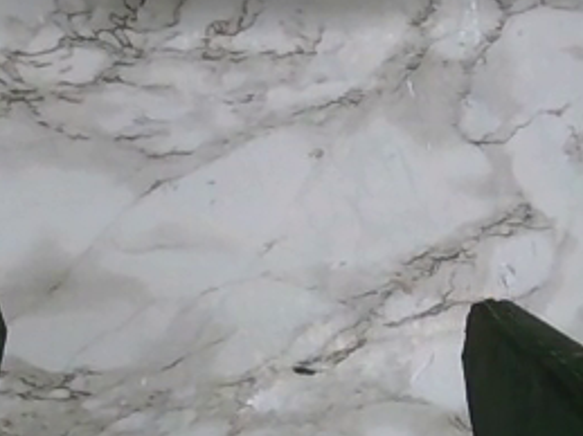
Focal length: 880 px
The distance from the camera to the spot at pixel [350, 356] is 364 millimetres.
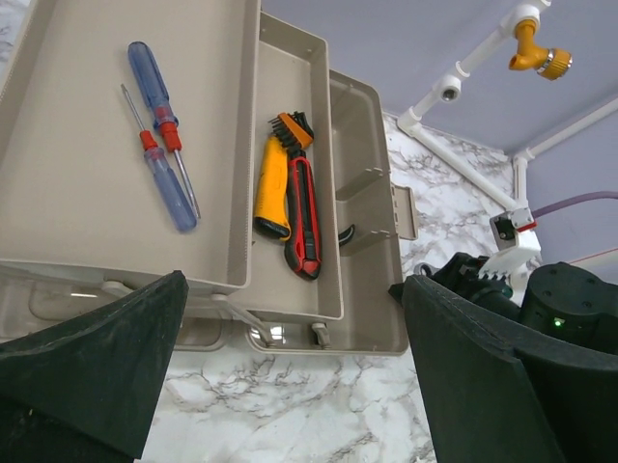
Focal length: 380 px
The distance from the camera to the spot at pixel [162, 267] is 276 millimetres.
